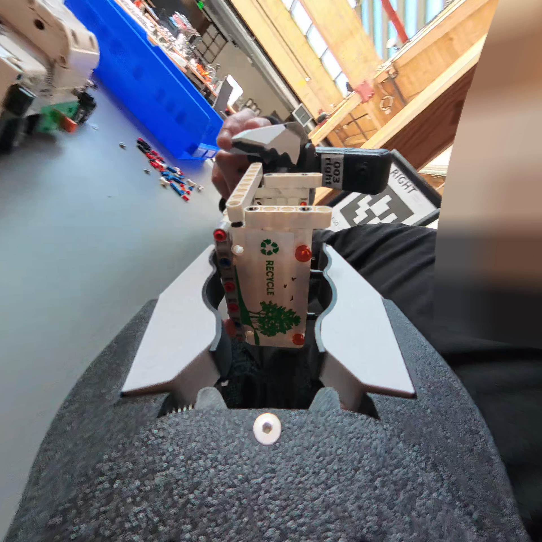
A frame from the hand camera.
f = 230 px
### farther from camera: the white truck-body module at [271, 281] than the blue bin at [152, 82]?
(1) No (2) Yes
1

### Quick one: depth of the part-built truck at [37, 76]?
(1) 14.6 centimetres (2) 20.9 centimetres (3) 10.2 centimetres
1

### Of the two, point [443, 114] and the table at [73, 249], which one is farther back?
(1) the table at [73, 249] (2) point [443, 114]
2

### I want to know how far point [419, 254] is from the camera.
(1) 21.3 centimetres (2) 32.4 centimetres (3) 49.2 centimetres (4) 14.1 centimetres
2

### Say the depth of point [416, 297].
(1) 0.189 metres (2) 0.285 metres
2

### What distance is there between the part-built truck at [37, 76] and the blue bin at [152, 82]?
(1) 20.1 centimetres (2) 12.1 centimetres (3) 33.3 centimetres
3

